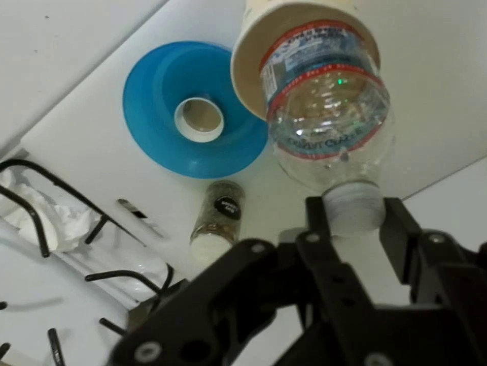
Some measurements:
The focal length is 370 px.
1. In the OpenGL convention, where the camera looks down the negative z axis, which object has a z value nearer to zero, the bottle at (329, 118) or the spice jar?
the bottle
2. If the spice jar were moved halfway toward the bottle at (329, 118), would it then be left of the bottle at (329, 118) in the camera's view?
yes
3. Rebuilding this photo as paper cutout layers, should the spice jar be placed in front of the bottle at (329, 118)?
no
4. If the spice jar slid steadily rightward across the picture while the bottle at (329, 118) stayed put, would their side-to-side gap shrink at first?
yes
